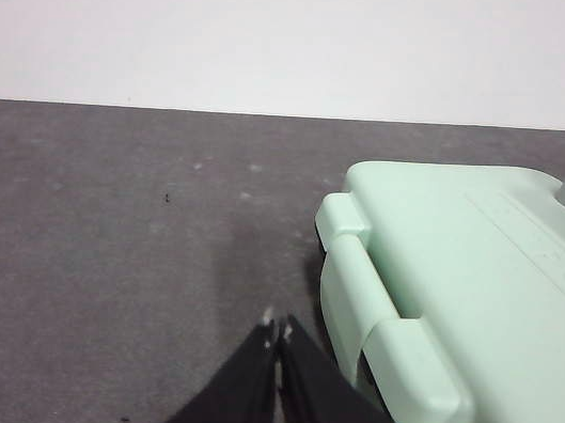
<question>Quick check: how far is point <208, 63> from the flat cover seen at <484, 281> (millimetres)? Reply in plain English.</question>
<answer>It's about 546 mm.</answer>
<question>point <210, 156> further from lens than the flat cover seen at <484, 281>
Reply YES or NO.</question>
<answer>YES</answer>
<question>Would you say point <502, 221> lies more than 400 mm from where the camera is? Reply YES or NO.</question>
<answer>NO</answer>
<question>If you measured straight from point <360, 205> to point <554, 21> with a ruler, what would you get (millimetres)? Reply in plain English.</question>
<answer>Just about 606 mm.</answer>
<question>depth check: point <360, 205> vs point <554, 21>, which is farther
Reply in plain English.</question>
<answer>Point <554, 21>, I'd say.</answer>
<question>Which lies at the greater depth: point <313, 284> or point <208, 63>? Reply in plain English.</question>
<answer>Point <208, 63>.</answer>
<question>Estimate the true distance between point <502, 221> and point <261, 355>. Answer in millimetres. Reply in plain English.</question>
<answer>roughly 236 mm</answer>
